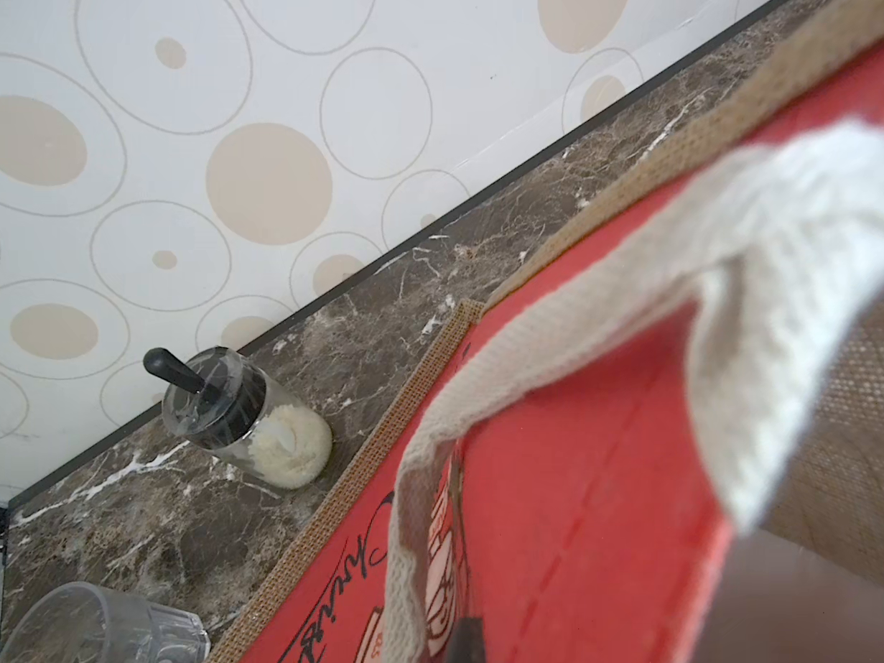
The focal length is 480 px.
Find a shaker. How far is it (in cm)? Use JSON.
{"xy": [228, 407], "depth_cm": 30.8}
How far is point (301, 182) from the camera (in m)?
0.439
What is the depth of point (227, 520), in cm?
40.0
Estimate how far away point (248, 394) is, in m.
0.319
